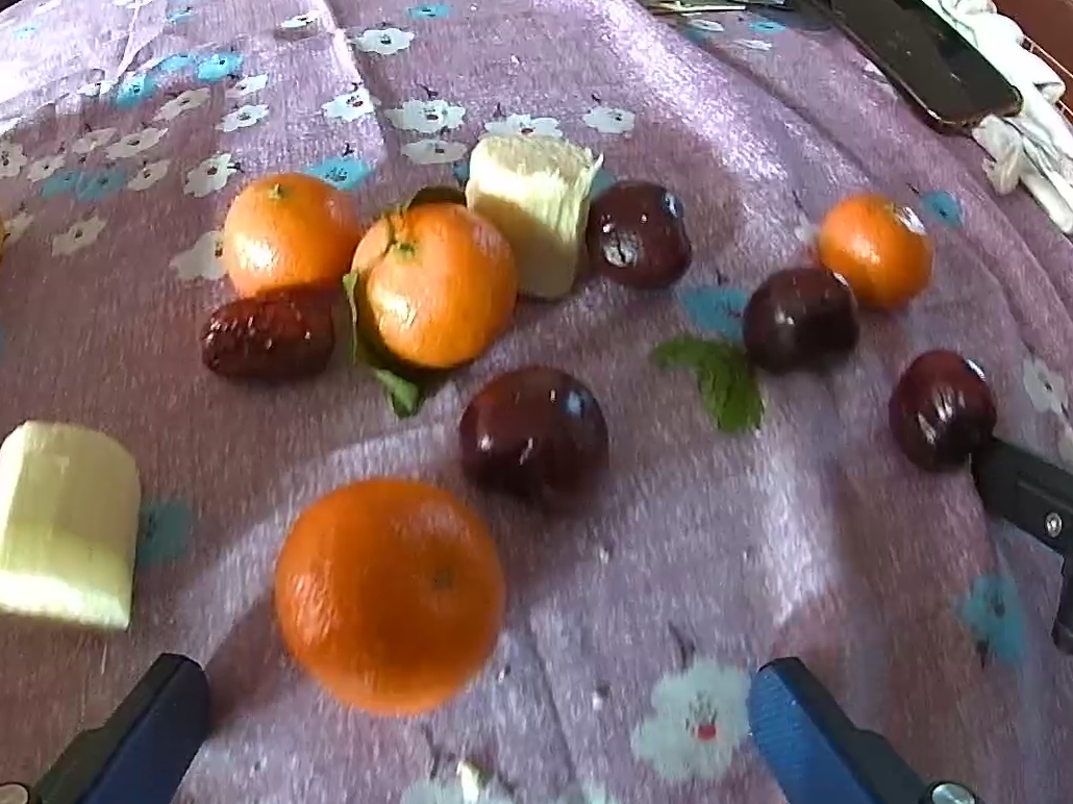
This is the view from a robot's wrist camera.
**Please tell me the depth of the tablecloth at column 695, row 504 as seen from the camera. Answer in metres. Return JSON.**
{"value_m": 0.13}

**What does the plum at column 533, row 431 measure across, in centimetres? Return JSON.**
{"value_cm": 3}

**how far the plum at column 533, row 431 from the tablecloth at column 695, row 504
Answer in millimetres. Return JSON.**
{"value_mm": 40}

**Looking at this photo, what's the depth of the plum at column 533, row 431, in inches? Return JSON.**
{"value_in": 4}

